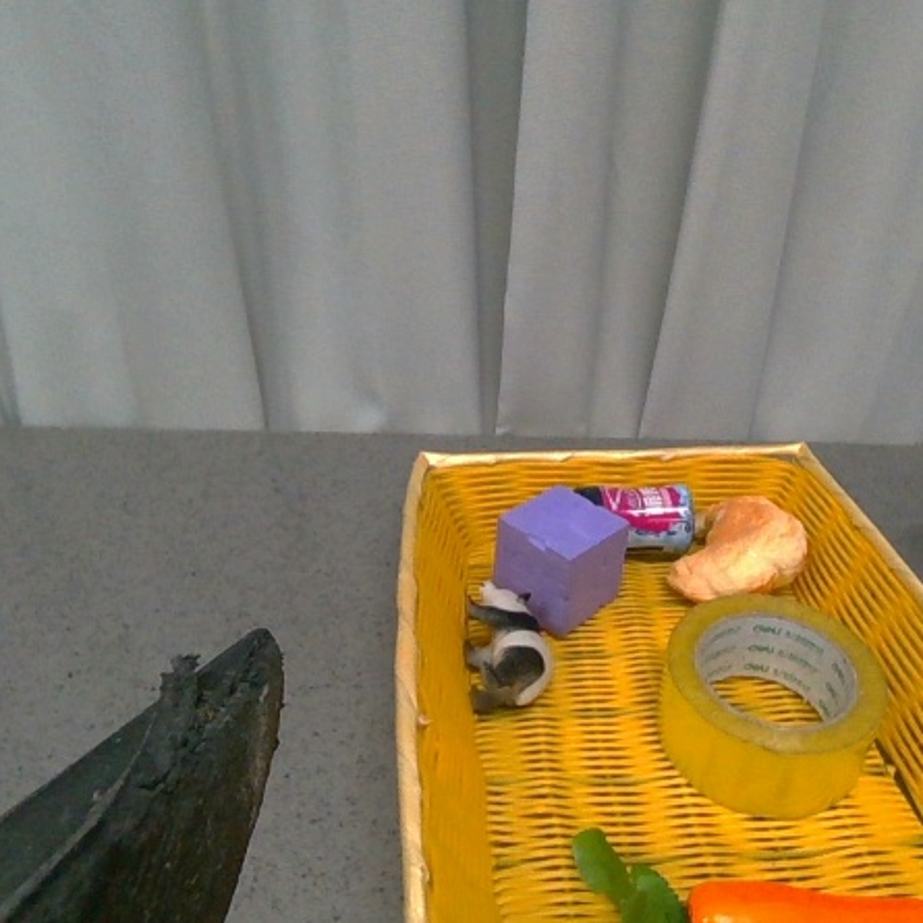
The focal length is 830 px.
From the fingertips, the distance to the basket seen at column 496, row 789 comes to thirty-three centimetres.
